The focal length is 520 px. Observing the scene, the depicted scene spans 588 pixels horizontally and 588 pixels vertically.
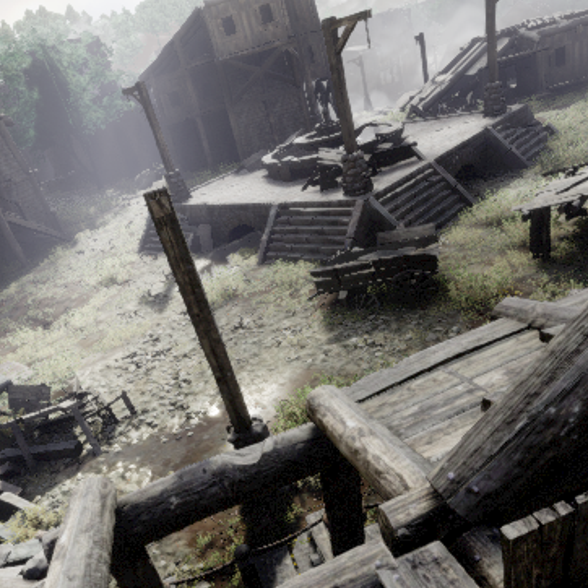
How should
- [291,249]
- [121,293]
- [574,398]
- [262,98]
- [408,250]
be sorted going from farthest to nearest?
[262,98], [121,293], [291,249], [408,250], [574,398]

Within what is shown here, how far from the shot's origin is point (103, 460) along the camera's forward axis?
988 centimetres

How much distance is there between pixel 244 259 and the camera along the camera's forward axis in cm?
1917

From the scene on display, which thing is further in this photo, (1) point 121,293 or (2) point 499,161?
(2) point 499,161

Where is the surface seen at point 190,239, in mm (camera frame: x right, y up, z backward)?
(-4146, 2027, -21525)

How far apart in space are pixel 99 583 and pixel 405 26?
92.6 m

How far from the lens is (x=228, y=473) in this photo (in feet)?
15.6

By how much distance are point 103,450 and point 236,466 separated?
651 cm

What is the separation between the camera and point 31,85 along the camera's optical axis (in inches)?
1566

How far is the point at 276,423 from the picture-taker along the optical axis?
9642 millimetres

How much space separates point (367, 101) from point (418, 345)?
162ft

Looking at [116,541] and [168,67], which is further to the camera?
[168,67]

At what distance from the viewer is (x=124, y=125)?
4714 cm

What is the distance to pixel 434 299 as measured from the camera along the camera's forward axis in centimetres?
1237

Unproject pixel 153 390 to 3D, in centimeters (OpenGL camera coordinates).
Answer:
(-330, -232, -1201)

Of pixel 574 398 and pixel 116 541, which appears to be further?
pixel 116 541

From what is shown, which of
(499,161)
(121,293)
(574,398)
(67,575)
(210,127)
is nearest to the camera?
(574,398)

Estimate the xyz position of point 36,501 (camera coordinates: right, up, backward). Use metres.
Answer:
(-4.79, -3.87, -9.19)

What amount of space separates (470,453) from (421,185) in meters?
16.1

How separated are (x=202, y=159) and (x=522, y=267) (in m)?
34.0

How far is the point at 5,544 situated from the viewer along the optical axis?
7755 mm

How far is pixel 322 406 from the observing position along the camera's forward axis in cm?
461

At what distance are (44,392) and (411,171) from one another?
13.0 metres
